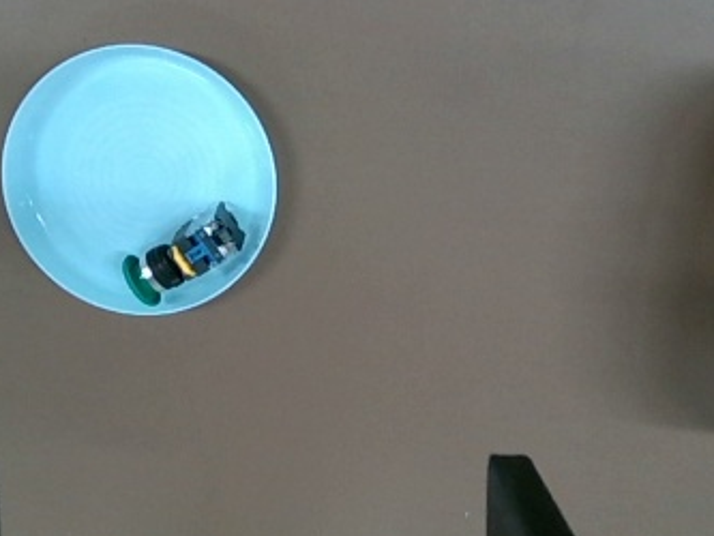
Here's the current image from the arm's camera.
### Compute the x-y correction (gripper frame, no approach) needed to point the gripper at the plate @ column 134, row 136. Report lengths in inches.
Left by 4.0 inches / up by 1.7 inches.

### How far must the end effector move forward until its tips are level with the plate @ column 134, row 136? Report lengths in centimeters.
39.9 centimeters.

